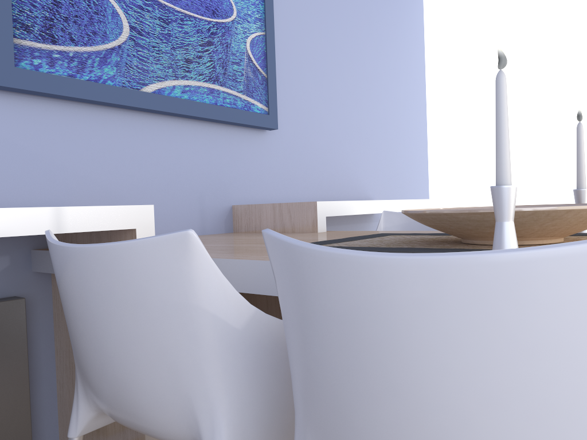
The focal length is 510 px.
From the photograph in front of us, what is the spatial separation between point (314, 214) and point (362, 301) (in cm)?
148

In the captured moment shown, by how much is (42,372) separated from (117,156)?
75cm

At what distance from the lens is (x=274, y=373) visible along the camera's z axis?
875 millimetres

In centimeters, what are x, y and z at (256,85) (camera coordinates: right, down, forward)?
(-17, -61, 230)

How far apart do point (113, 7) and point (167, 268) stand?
132 centimetres

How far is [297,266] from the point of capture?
0.59m

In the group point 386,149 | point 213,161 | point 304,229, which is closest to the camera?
point 304,229

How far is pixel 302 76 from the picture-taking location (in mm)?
2693

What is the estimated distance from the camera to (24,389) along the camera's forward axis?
1468 millimetres

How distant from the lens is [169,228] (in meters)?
1.99

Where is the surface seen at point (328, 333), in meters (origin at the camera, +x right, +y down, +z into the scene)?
(0.04, 0.13, 0.56)

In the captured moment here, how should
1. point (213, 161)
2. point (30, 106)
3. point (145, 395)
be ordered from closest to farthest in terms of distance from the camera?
1. point (145, 395)
2. point (30, 106)
3. point (213, 161)

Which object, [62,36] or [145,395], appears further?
[62,36]

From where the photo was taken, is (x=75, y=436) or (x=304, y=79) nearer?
(x=75, y=436)

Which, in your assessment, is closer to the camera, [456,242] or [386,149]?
[456,242]

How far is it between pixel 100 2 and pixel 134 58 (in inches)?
8.0

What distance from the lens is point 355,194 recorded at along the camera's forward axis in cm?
310

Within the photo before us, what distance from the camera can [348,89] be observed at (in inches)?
120

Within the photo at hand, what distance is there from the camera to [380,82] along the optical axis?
11.1ft

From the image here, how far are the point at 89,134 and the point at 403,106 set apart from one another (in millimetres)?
2483

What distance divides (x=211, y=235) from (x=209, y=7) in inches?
36.8

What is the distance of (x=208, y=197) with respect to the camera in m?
2.15

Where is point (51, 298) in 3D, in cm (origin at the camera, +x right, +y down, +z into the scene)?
(-77, 25, 161)
